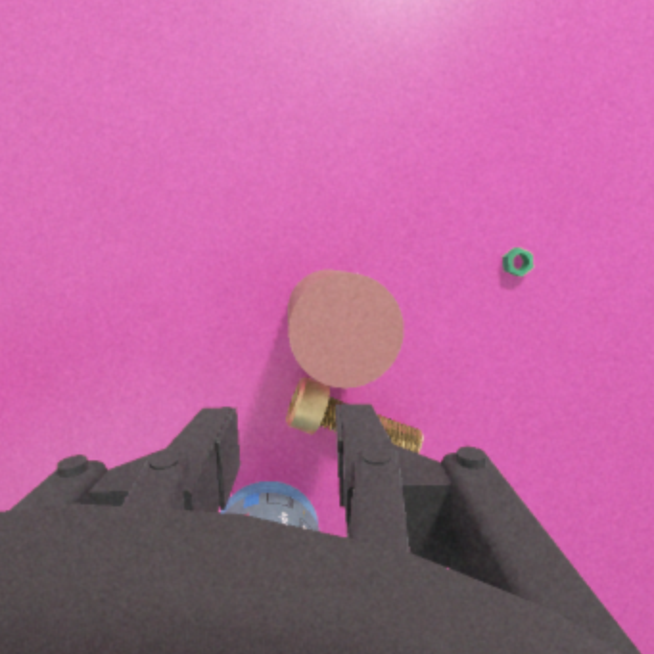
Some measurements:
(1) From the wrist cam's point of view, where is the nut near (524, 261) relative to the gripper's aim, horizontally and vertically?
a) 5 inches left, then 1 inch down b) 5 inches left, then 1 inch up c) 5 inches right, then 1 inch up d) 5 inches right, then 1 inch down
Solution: c) 5 inches right, then 1 inch up
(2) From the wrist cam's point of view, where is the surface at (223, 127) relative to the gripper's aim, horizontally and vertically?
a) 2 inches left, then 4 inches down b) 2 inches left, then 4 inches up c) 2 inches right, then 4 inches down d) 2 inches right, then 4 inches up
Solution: b) 2 inches left, then 4 inches up
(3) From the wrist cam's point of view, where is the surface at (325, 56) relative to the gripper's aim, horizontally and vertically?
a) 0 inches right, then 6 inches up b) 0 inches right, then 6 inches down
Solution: a) 0 inches right, then 6 inches up
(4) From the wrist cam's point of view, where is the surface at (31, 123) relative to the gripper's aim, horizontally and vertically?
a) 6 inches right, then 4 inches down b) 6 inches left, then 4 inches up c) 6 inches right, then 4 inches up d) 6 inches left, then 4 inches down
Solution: b) 6 inches left, then 4 inches up
